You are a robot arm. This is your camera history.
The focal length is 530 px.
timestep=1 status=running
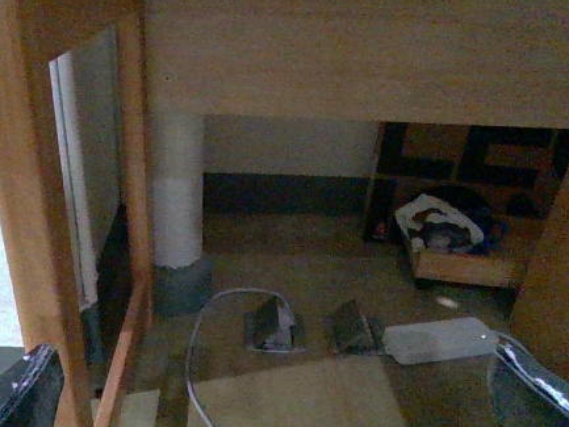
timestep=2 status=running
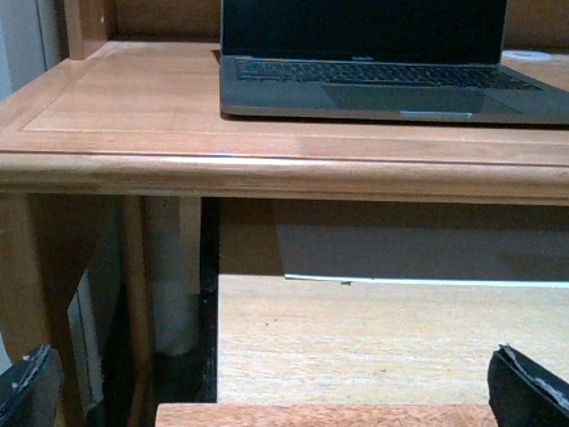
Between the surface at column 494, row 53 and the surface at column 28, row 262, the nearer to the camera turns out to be the surface at column 28, row 262.
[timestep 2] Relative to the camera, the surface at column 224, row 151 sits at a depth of thirteen inches.
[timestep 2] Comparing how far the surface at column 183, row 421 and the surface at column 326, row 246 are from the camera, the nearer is the surface at column 183, row 421.
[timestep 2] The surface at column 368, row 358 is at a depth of eleven inches.
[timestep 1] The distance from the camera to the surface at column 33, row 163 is thirteen inches.
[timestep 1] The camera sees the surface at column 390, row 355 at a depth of thirty-seven inches.
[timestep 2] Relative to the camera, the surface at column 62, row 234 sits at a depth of fifteen inches.
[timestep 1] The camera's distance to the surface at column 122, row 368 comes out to thirty-one inches.
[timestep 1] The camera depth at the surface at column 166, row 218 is thirty-seven inches.
